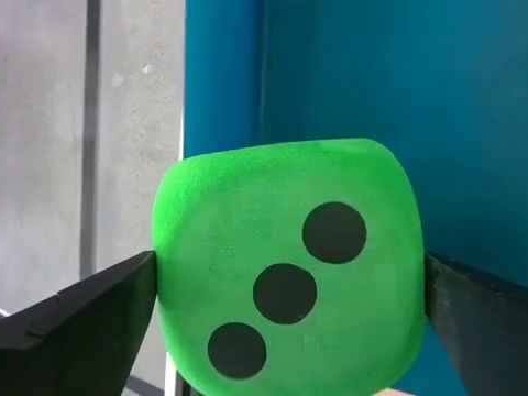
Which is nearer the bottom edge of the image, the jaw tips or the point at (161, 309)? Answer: the point at (161, 309)
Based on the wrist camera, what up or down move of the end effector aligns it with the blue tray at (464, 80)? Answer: up by 0.052 m
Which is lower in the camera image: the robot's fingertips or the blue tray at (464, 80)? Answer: the robot's fingertips
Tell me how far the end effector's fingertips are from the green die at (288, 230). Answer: 0.016 m
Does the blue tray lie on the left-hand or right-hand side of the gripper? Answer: right
